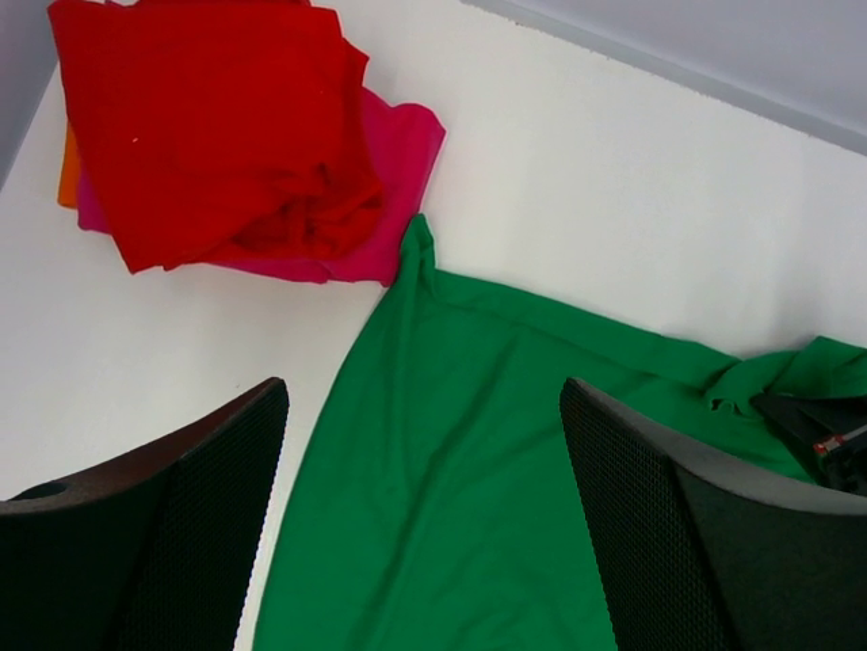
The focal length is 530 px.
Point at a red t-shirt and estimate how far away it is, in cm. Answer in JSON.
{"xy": [217, 122], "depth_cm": 35.8}
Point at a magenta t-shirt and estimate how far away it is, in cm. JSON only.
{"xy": [400, 149], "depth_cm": 43.8}
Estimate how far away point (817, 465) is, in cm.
40.0
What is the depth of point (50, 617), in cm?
6.1
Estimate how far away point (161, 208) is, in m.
0.372
